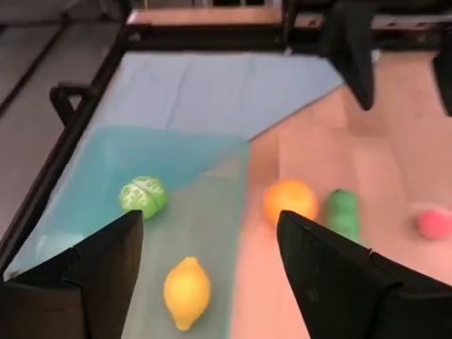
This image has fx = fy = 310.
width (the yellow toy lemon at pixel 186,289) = 0.044 metres
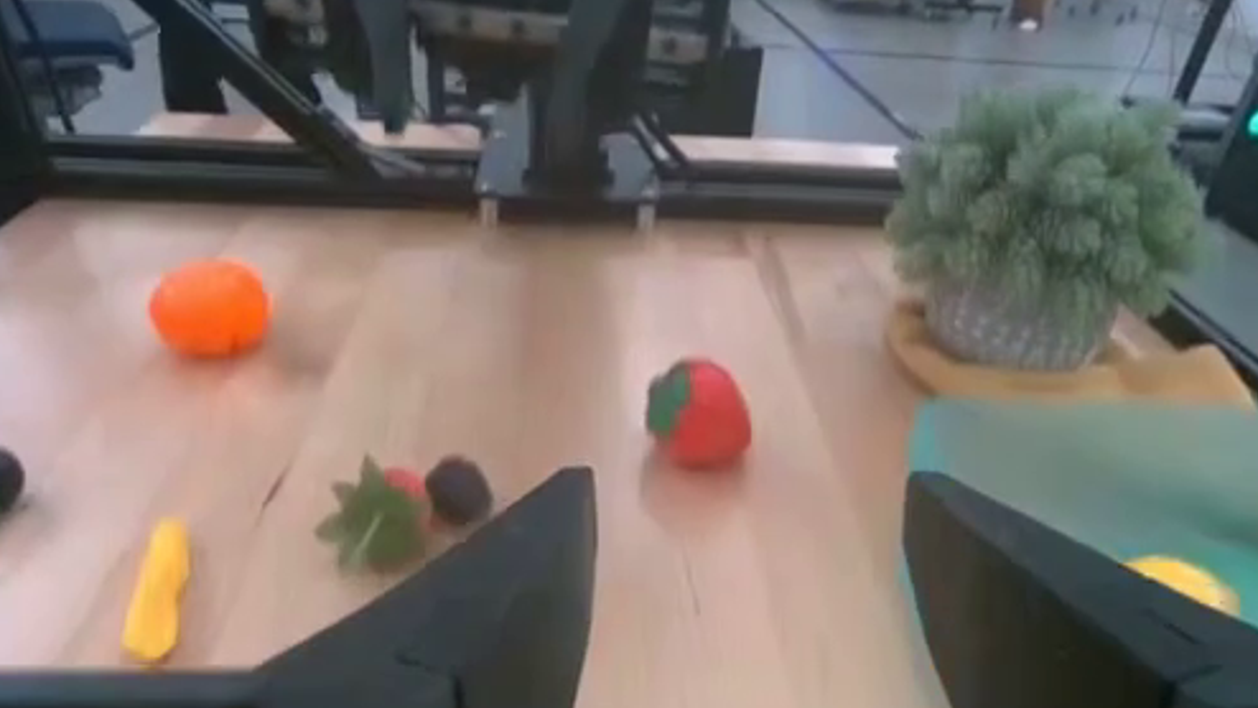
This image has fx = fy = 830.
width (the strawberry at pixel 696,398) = 0.043 metres
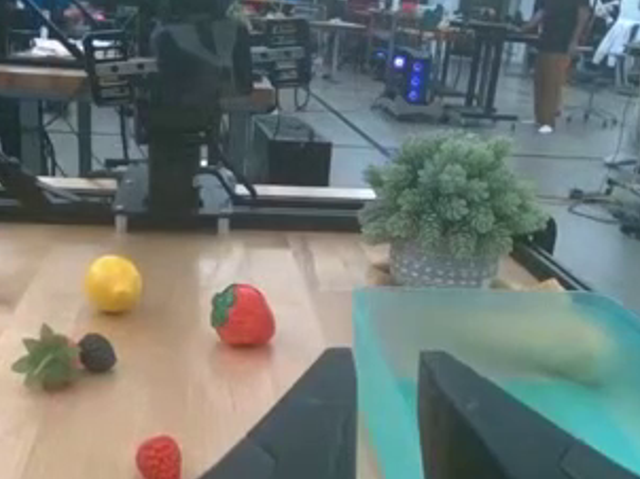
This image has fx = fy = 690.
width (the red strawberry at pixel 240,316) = 0.043 metres
